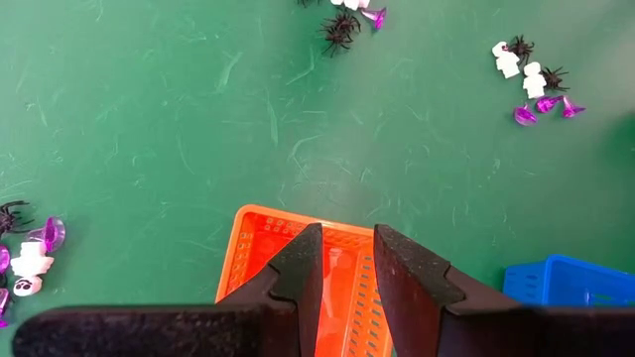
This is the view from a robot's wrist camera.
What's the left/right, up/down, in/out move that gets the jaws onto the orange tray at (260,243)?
5.7 cm to the left / 7.4 cm down / 12.0 cm forward
